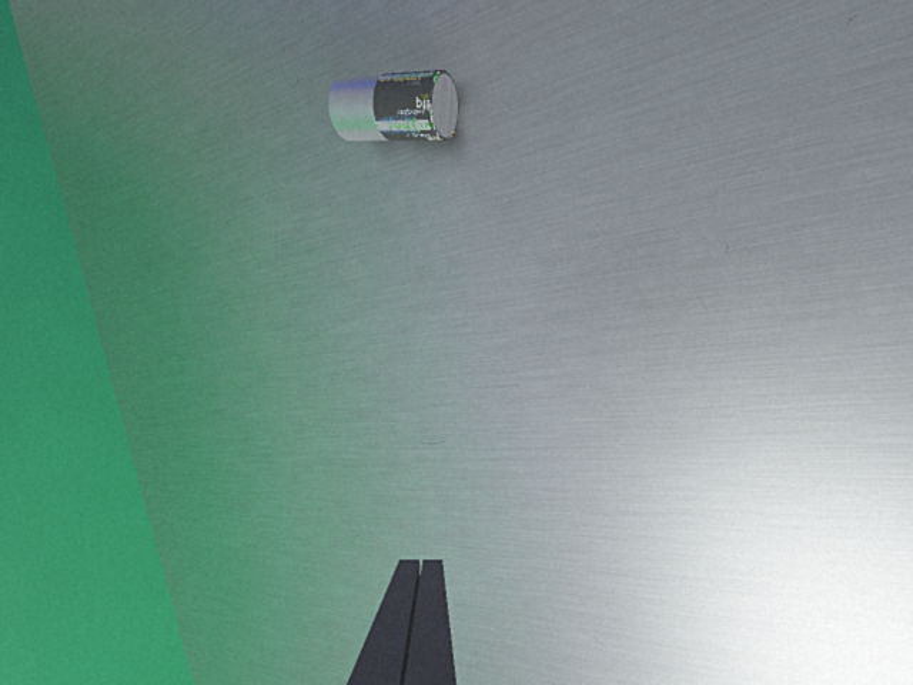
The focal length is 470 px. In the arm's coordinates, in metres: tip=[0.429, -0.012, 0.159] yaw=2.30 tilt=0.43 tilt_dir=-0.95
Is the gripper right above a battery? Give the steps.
Battery: at (394, 106)
Spot straight below the gripper: (537, 426)
Offset right in the picture ≈ -0.056 m
Offset up in the picture ≈ 0.136 m
Picture right, in the arm's axes = (cos(yaw), sin(yaw)) = (cos(2.30), sin(2.30)) = (-0.666, 0.746)
Picture up, in the arm's axes = (-sin(yaw), cos(yaw)) = (-0.746, -0.666)
Move = offset right × picture right + offset up × picture up = -0.056 × (-0.666, 0.746) + 0.136 × (-0.746, -0.666) = (-0.064, -0.132) m
Target = tip + move = (0.429, -0.012) + (-0.064, -0.132) = (0.365, -0.144) m
Distance to move = √((-0.064)² + (-0.132)²) = 0.147 m
Lined up (within 0.02 m)? 0.147 ≥ 0.02, so no
